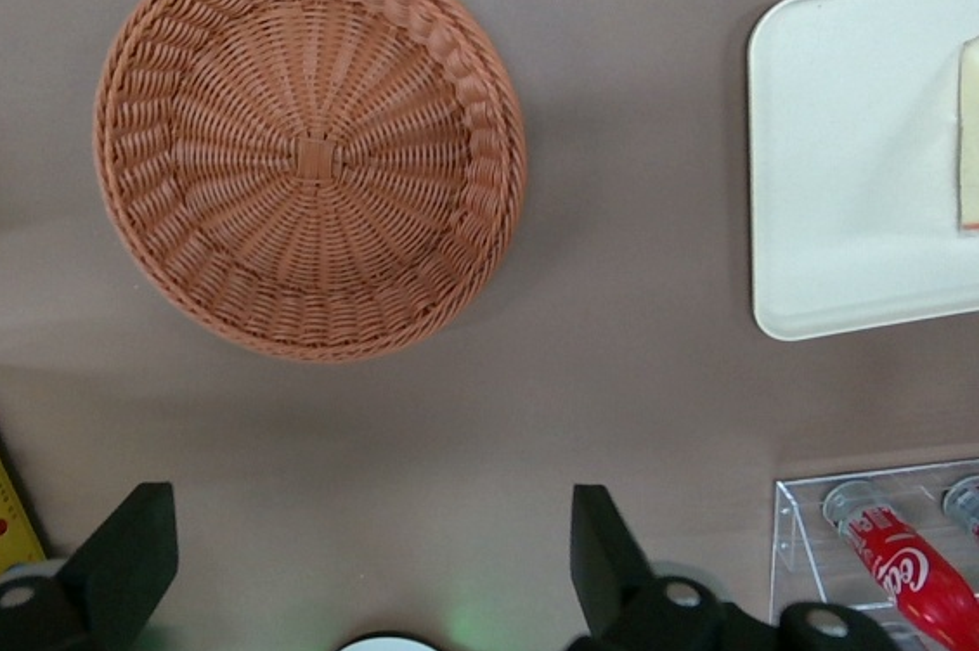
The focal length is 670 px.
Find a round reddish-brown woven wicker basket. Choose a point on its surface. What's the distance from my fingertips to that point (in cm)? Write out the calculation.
Where the fingertips would meet: at (379, 494), depth ≈ 16.3 cm
Round reddish-brown woven wicker basket: at (311, 139), depth ≈ 48.8 cm
Forward = object depth - fingertip depth = 48.8 - 16.3 = 32.5 cm
Right of the fingertips ≈ -7.4 cm
Down from the fingertips ≈ -15.4 cm
Distance = √(forward² + right² + down²) = √(32.5² + (-7.4)² + (-15.4)²) = 36.7 cm
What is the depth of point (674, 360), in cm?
56.7
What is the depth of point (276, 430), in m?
0.602
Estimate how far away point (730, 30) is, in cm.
46.7
